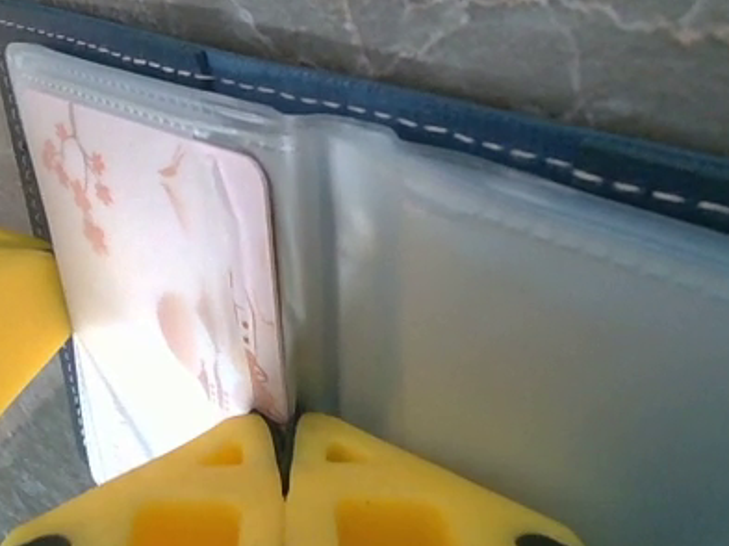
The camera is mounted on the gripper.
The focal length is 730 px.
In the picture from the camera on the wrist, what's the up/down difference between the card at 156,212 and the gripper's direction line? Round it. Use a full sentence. To line the gripper up with the card at 156,212 in its own frame, it must move 1in up.
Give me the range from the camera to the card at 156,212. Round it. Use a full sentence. The distance between the camera and the card at 156,212 comes out to 4in.
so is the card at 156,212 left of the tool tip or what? yep
